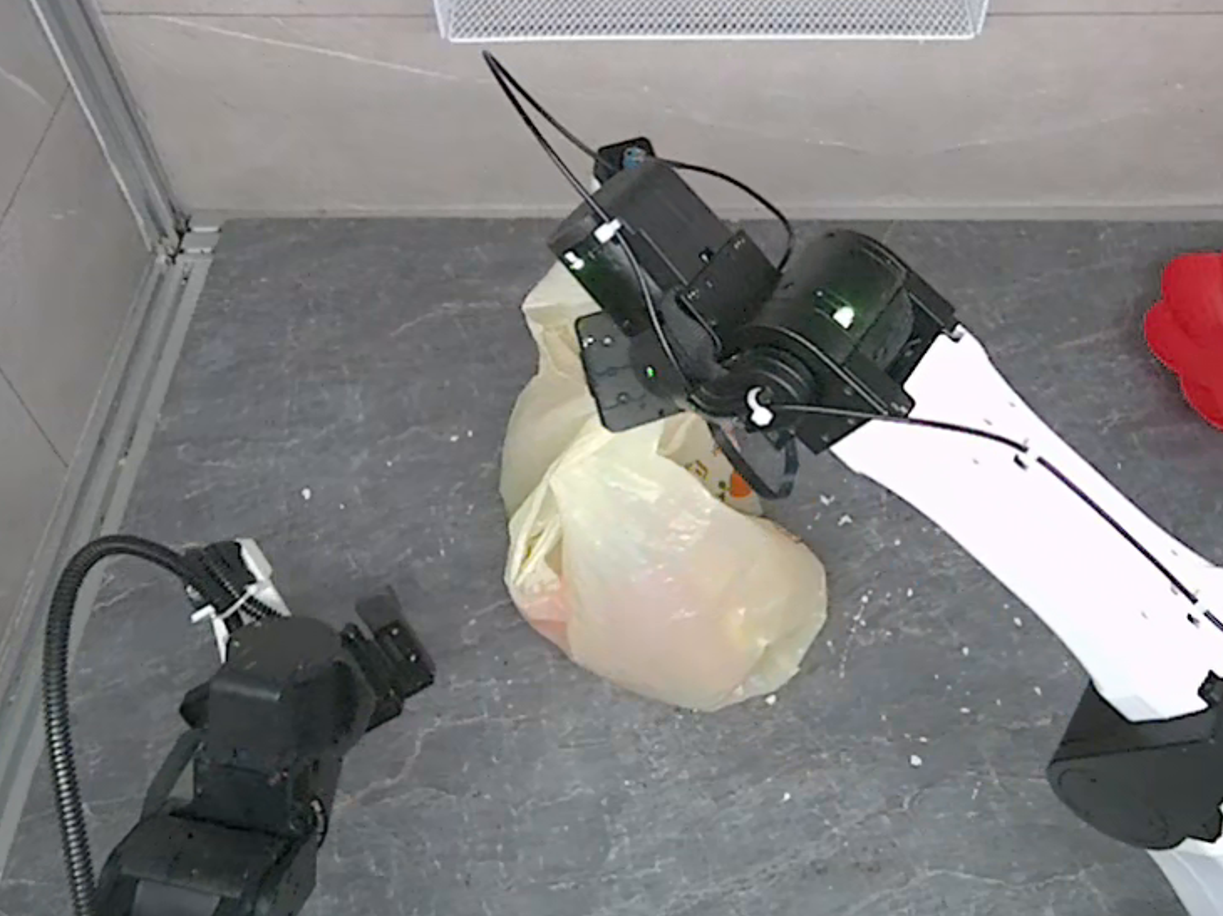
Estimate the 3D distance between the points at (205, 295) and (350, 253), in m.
0.14
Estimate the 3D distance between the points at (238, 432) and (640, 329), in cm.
65.2
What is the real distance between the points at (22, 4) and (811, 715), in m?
0.86
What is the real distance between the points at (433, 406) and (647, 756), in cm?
37.2
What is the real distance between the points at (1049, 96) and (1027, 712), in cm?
57.3
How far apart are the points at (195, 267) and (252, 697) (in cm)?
73.1
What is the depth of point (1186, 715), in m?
0.50
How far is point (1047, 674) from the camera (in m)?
0.93
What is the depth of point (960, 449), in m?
0.49
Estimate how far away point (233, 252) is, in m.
1.21
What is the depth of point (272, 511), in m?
1.02
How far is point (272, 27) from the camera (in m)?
1.09
